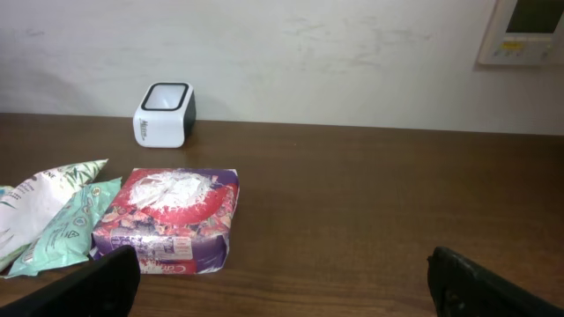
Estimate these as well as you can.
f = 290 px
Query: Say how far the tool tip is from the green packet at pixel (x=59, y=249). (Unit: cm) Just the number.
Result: 28.1
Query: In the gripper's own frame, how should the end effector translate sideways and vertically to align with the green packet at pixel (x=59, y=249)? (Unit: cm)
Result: 21.3 left, 12.3 down
